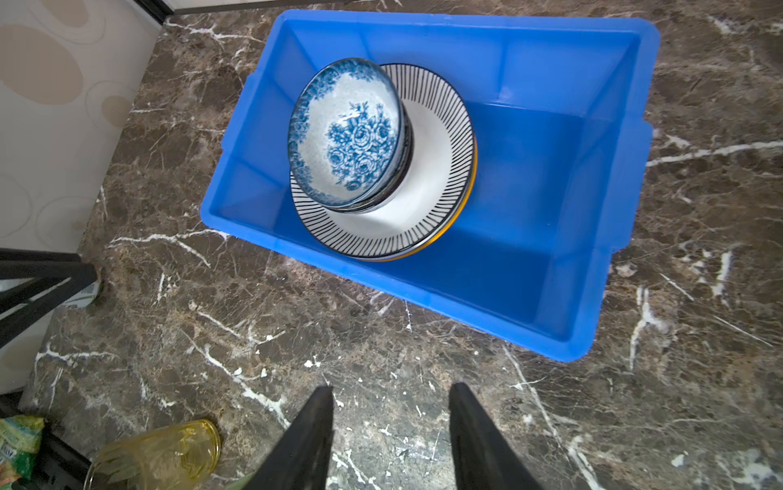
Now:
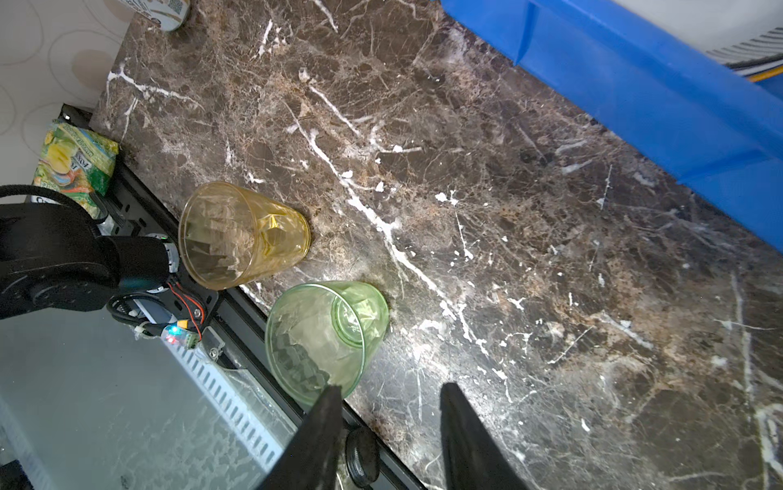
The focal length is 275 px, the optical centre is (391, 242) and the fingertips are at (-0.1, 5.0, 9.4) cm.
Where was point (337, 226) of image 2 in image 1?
[238, 420]
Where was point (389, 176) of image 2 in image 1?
[268, 361]
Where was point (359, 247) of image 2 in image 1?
[259, 432]
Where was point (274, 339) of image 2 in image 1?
out of view
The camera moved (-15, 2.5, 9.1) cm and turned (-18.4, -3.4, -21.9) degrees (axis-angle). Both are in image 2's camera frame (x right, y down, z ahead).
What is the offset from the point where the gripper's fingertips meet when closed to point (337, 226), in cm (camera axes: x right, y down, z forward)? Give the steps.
Match in image 1: (238, 420)
Lens distortion: small
Corrected for the turn = (238, 420) rotated by (18.4, 3.4, 21.9) degrees = (241, 257)
Disparity in x = 241 - 337 = -96 px
Pixels from centre = 241 - 391 = -150 px
Depth = (focal length * move right - pixels from centre * move ahead) / disparity = (275 * (-15) - (-150) * 9.1) / (-96) = (-4125 - (-1365)) / (-96) = -2760 / (-96) = 28.8 cm
Right of the camera ~ -5.7 cm
Down from the camera ~ -1.5 cm
Offset = (right, down, depth) - fingertips = (-5.7, -1.5, 28.8) - (-0.1, 5.0, 9.4) = (-5.6, -6.5, 19.4) cm
Would closing now pinch that exact spot? no
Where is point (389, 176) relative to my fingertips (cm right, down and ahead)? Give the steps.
Match in image 1: (268, 361)
Lens distortion: small
Corrected for the turn = (268, 361) rotated by (18.4, 3.4, 21.9) degrees = (276, 221)
Disparity in x = 276 - 389 = -113 px
Pixels from centre = 276 - 391 = -115 px
Depth = (focal length * move right - pixels from centre * move ahead) / disparity = (275 * (-15) - (-115) * 9.1) / (-113) = (-4125 - (-1046.5)) / (-113) = -3078.5 / (-113) = 27.2 cm
Right of the camera ~ -0.2 cm
Down from the camera ~ -6.0 cm
Offset = (right, down, depth) - fingertips = (-0.2, -6.0, 27.2) - (-0.1, 5.0, 9.4) = (-0.1, -11.0, 17.8) cm
Would closing now pinch that exact spot? no
